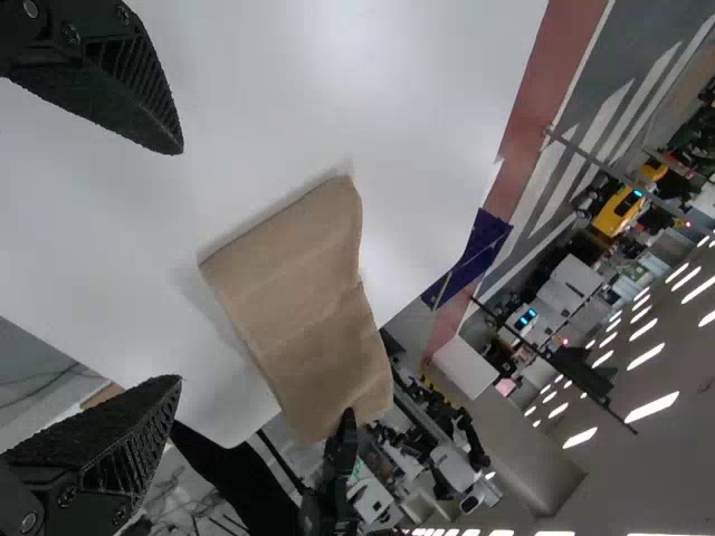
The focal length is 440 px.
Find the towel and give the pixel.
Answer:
(295, 302)

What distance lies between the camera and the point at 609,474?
207.22 inches

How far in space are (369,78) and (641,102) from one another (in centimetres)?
579.3

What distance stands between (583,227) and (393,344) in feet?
20.724

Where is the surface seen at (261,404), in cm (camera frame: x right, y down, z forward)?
(-15.6, 23.2, 72.0)

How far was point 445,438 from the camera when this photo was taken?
313.6 centimetres

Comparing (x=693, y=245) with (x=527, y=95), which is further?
(x=693, y=245)

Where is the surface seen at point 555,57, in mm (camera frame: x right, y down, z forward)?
(1244, -1292, 2719)

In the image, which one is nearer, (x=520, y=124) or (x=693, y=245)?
(x=520, y=124)

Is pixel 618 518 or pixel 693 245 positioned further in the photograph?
pixel 693 245

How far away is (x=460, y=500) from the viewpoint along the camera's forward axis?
2.961m

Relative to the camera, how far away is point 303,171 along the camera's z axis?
0.397 metres

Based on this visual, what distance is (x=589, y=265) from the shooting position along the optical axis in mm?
8254

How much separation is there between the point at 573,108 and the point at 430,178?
358.6 cm

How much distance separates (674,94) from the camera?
18.730 feet

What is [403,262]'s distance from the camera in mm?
734

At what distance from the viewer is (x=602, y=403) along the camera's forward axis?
482.8 cm

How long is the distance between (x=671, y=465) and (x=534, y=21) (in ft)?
17.894
